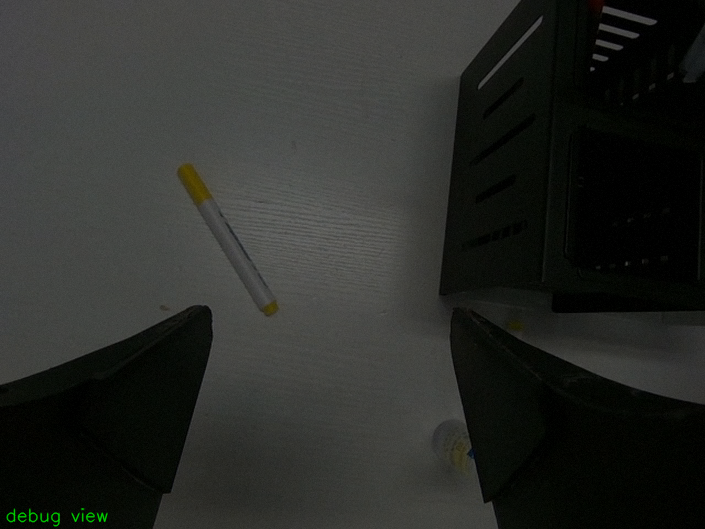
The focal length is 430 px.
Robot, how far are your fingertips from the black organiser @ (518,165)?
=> about 164 millimeters
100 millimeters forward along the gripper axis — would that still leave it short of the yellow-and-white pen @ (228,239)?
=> yes
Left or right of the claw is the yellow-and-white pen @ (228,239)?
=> left
